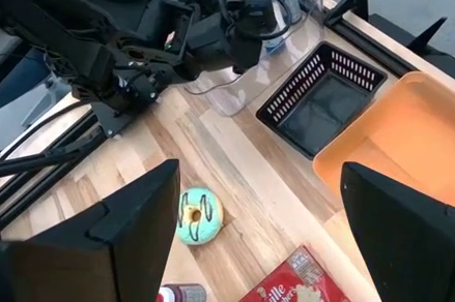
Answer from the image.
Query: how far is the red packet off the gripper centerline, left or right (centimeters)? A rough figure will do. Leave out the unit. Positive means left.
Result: -7
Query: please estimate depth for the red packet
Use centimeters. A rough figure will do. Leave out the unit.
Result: 42
